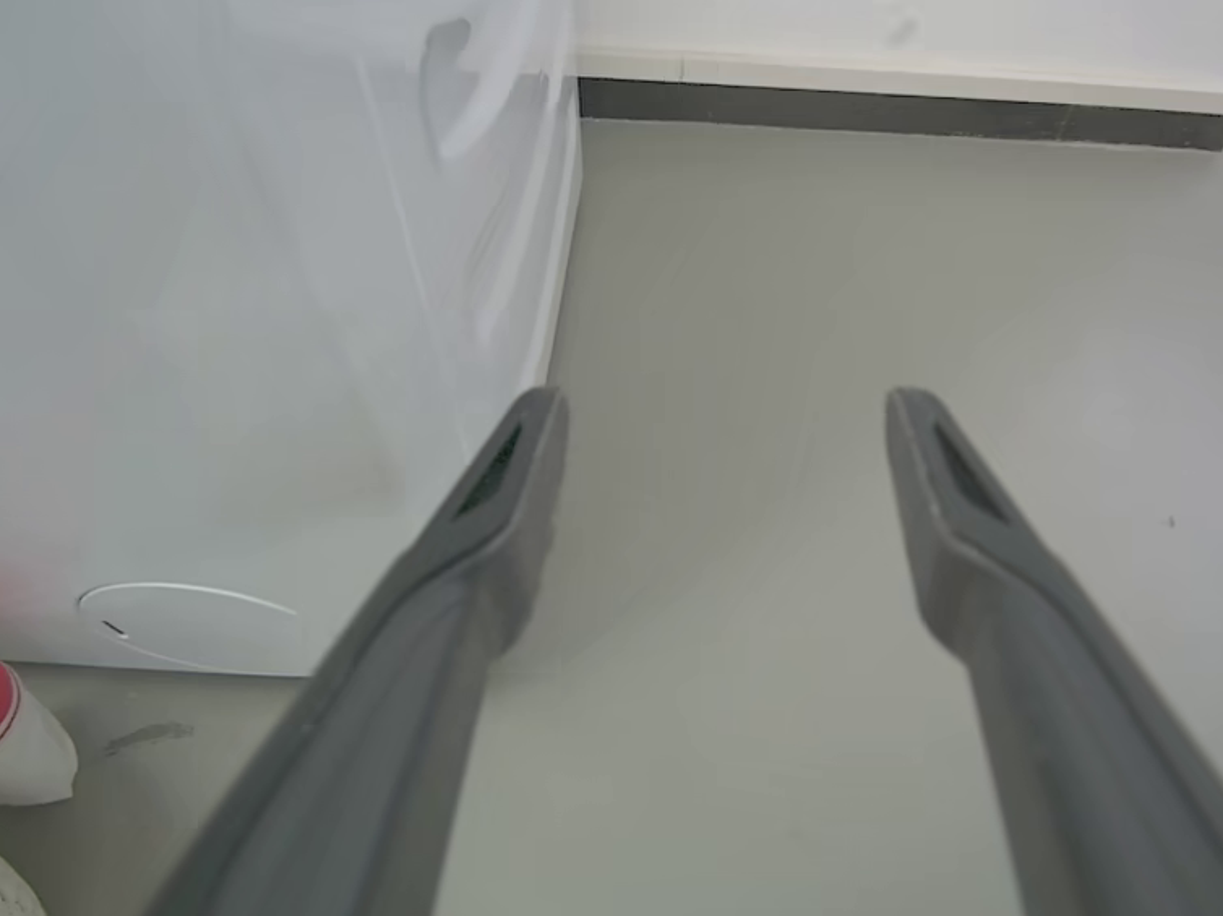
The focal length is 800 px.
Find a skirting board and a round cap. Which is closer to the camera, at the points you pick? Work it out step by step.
Skirting board: at (914, 89), depth ≈ 80.3 cm
Round cap: at (164, 618), depth ≈ 35.6 cm
Depths: 35.6 < 80.3
Closer: round cap
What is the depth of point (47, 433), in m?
0.247
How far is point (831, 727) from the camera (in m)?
0.446
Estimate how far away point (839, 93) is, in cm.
82.5
